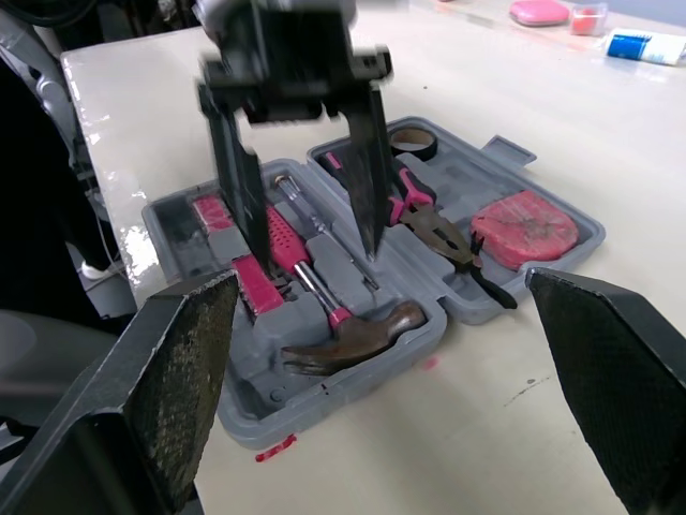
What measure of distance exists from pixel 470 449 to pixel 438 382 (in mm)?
34

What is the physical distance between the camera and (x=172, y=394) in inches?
2.56

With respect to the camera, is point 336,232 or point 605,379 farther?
point 336,232

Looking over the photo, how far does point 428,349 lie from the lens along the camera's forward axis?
8.29 inches

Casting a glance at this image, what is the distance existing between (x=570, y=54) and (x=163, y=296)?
2.022ft

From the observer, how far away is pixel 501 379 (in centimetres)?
20.9

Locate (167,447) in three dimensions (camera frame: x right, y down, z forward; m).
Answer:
(-0.027, 0.030, 0.063)

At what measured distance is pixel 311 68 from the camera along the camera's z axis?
16.3 centimetres

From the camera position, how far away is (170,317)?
0.223 ft

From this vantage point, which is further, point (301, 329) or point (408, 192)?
point (408, 192)

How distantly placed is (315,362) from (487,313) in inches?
3.78

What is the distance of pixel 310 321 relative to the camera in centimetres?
22.3

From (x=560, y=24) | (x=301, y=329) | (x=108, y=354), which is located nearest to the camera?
(x=108, y=354)

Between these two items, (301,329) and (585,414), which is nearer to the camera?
(585,414)

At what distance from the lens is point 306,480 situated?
7.04 inches

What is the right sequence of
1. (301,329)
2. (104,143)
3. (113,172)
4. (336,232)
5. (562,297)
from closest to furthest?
(562,297) < (301,329) < (336,232) < (113,172) < (104,143)

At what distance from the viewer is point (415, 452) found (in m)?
0.186

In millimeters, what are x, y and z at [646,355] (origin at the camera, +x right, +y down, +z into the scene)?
(46, 16, 62)

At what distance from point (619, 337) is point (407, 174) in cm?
25.1

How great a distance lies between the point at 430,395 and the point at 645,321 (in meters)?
0.150

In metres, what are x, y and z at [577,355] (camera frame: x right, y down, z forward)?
(0.046, 0.020, 0.081)

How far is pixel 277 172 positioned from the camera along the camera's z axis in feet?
1.070

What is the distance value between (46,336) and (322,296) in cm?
25.6
